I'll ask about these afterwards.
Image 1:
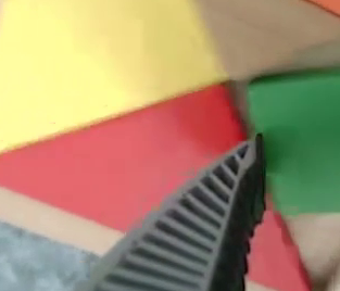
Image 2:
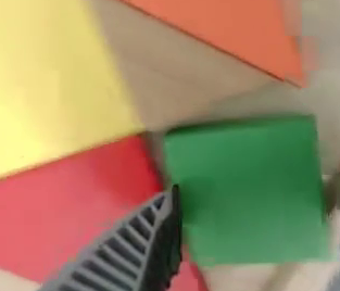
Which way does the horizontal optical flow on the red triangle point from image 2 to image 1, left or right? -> Right.
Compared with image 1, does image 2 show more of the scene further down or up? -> Up.
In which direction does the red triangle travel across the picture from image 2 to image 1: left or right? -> Right.
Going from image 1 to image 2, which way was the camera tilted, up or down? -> Up.
